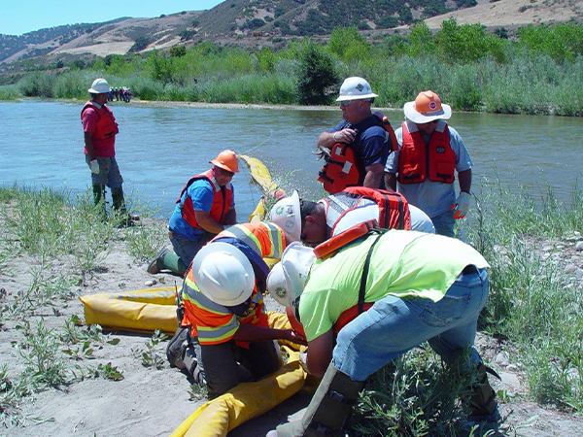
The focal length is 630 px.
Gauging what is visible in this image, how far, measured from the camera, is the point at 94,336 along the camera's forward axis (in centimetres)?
455

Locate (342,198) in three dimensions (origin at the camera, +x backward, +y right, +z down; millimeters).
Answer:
(-3684, 299, -117)

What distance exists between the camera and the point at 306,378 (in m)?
3.89

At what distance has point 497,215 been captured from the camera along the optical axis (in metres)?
7.37

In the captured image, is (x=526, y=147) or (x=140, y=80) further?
(x=140, y=80)

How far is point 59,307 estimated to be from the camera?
16.8ft

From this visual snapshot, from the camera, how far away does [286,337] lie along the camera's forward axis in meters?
3.79

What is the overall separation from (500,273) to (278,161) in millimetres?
9335

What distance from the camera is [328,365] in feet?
9.58

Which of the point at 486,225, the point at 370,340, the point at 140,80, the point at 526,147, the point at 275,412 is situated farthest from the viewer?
the point at 140,80

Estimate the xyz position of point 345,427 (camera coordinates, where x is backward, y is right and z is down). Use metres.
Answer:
(-3.04, 0.26, 1.01)

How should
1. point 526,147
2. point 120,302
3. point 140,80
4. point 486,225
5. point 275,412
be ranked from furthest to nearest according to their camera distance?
point 140,80, point 526,147, point 486,225, point 120,302, point 275,412

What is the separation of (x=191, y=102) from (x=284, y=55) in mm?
10618

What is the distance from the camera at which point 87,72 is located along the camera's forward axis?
2132 inches

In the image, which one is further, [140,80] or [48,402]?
[140,80]

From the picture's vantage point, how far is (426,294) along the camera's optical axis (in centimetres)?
265

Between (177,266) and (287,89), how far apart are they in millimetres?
29586

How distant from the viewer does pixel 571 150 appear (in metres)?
14.7

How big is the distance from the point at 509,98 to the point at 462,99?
7.45 feet

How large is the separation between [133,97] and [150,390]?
43145 mm

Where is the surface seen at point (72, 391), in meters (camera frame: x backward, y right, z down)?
(-3.82, -1.33, 1.06)

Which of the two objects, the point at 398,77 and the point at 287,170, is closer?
the point at 287,170

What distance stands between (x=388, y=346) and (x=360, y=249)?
448 millimetres
